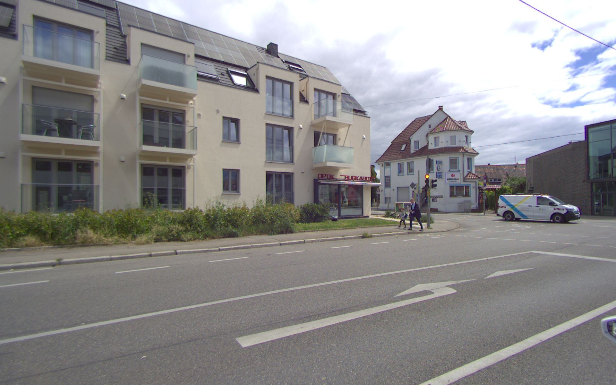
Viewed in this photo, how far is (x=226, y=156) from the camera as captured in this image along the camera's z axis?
17.3 metres

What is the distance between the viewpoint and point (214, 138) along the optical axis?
1694 centimetres

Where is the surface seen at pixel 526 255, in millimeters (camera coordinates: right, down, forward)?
(6007, 1609, 8775)

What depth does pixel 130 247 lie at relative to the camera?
30.1 ft

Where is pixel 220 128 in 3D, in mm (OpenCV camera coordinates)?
(-4919, -3506, 17361)

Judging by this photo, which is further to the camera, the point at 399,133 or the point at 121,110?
the point at 399,133

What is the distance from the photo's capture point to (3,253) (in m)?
8.05

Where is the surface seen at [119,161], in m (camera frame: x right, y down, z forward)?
(-8.64, -1.46, 14.30)

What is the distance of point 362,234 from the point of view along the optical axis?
14.1m

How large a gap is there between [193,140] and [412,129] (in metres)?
36.2

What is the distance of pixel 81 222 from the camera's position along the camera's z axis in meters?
9.85

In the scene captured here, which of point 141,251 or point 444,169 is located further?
point 444,169

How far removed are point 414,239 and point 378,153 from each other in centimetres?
3853

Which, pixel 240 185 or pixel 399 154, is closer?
pixel 240 185

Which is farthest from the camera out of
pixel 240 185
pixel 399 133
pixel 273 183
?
pixel 399 133

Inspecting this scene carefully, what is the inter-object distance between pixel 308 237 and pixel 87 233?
7324 mm

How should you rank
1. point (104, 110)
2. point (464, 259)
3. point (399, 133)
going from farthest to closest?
point (399, 133), point (104, 110), point (464, 259)

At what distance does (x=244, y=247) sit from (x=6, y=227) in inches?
262

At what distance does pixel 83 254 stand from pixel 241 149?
10579mm

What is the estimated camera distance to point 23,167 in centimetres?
1236

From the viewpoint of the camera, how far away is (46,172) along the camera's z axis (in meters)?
15.5

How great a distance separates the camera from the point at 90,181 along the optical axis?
1377 cm

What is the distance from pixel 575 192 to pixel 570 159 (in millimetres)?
3725
